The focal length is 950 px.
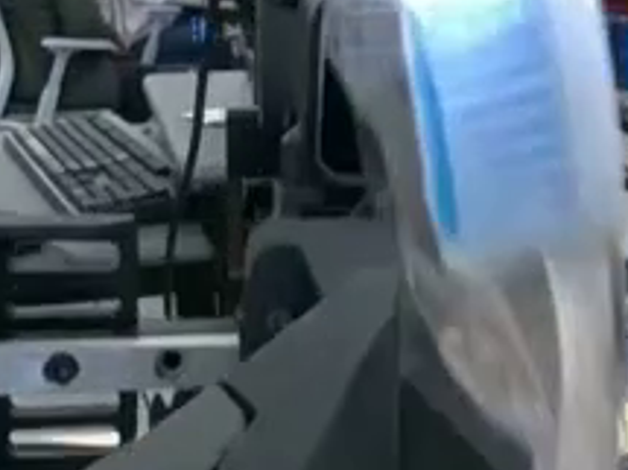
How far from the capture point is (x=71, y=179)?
1143mm

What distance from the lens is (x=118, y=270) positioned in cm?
20.6

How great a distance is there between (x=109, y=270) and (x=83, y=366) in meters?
0.02

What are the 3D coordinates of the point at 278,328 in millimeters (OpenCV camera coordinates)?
(-6, 17, 183)

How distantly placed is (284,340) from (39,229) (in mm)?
126

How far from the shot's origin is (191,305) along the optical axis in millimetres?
1006

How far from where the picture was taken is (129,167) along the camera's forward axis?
1152 mm

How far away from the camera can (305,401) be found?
0.07m

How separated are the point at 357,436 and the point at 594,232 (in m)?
0.03

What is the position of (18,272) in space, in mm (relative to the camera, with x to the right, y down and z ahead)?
(-58, 7, 199)

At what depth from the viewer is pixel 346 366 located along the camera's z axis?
8.1cm

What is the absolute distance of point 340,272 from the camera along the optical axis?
17.3cm

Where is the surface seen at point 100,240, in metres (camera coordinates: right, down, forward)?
(-0.044, 0.001, 0.207)

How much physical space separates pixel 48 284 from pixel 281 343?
0.13 m

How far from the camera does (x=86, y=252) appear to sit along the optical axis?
20.6 centimetres

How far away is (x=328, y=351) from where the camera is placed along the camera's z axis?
0.274 ft
